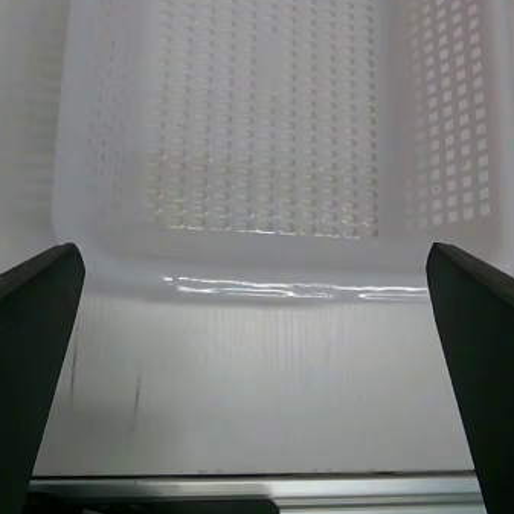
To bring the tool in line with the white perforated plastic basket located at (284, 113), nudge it right.
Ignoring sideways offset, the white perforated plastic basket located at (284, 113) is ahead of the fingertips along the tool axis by 237 mm.
